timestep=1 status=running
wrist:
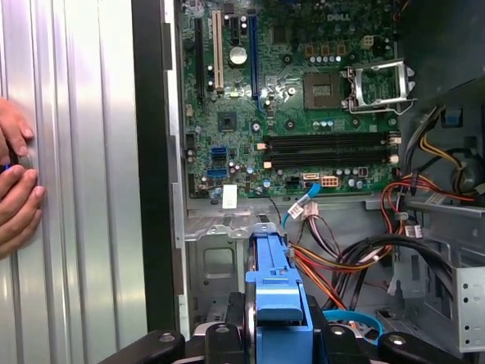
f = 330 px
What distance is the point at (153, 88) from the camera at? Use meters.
0.213 meters

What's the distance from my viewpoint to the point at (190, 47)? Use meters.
0.364 meters

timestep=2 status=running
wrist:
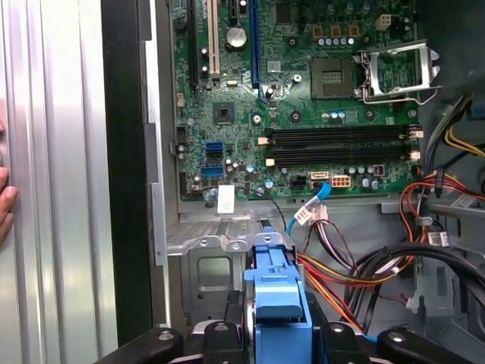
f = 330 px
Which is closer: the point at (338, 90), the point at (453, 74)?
The point at (453, 74)

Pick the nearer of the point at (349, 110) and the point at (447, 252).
The point at (447, 252)

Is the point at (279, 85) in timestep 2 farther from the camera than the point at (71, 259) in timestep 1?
No

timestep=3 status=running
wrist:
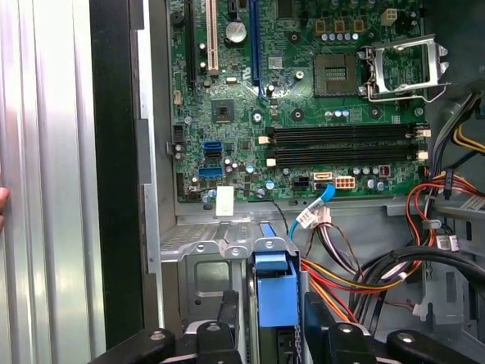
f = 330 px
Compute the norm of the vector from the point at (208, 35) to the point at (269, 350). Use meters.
0.263 meters

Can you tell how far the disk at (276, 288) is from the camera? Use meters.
0.172 meters

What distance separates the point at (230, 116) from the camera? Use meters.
0.310 meters

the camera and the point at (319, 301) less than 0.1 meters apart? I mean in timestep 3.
No

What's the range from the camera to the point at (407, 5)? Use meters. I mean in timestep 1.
0.349 meters

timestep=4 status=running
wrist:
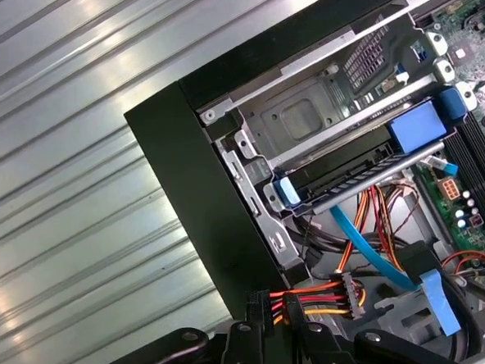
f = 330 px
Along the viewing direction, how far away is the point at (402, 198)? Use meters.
0.330 meters

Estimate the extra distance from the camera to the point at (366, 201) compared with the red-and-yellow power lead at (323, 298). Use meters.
0.106 meters

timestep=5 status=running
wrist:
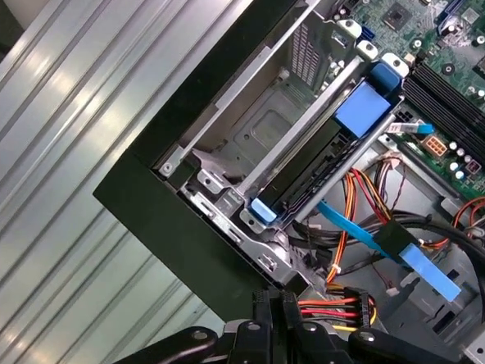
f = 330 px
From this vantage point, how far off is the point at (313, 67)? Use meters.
0.268 meters

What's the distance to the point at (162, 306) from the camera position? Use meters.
0.374 meters

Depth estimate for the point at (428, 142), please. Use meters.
0.305 meters

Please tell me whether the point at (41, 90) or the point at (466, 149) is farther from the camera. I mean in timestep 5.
The point at (41, 90)

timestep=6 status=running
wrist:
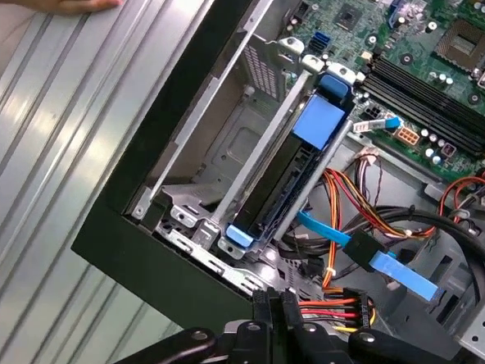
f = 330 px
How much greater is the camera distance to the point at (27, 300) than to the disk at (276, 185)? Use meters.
0.198 meters

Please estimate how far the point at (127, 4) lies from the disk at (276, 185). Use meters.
0.312 meters

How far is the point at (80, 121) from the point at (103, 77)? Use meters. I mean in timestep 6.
0.057 meters

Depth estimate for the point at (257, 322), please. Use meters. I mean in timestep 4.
0.122 meters

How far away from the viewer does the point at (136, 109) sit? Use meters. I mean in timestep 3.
0.157 meters

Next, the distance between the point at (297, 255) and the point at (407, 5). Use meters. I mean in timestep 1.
0.298 meters

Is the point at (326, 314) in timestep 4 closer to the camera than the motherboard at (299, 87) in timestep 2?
Yes

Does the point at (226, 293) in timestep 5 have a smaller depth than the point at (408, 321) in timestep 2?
Yes

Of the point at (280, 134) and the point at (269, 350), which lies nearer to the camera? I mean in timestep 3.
The point at (269, 350)

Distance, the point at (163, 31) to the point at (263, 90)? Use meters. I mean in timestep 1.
0.171 meters

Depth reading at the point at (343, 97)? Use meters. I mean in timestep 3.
0.311 meters

